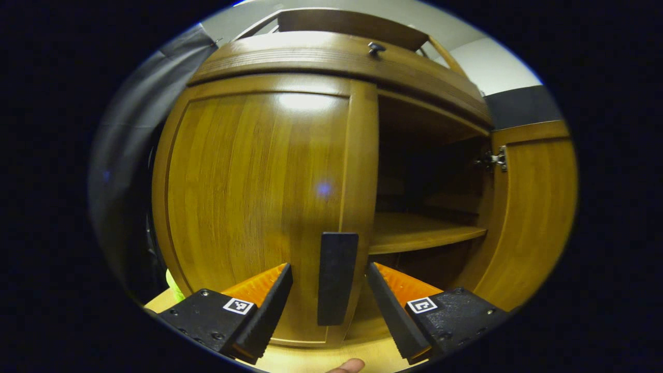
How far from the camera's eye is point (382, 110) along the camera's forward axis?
22.4 centimetres

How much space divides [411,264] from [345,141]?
0.531 metres

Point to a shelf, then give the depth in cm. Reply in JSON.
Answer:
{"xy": [419, 233], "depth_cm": 23.1}

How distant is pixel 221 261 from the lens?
133 millimetres

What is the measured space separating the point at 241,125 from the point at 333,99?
9.6 centimetres

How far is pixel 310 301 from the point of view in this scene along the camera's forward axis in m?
0.147

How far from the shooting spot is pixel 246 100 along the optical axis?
133 mm

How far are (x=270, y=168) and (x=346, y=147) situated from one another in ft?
0.238

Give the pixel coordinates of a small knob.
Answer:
[376,48]

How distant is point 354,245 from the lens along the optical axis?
0.113 metres

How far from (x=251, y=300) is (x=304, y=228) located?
8.5 cm

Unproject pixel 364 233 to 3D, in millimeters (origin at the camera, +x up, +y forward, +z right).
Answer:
(-47, 149, 32)

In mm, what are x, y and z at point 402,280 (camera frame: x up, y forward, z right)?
(-78, 100, 55)

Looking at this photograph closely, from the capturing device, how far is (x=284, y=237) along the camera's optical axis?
0.465 feet

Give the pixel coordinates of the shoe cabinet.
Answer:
(331, 57)

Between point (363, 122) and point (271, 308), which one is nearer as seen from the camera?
point (271, 308)

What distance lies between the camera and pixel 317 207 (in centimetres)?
14.5

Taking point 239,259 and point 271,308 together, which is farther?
point 239,259

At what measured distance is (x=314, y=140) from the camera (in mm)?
143
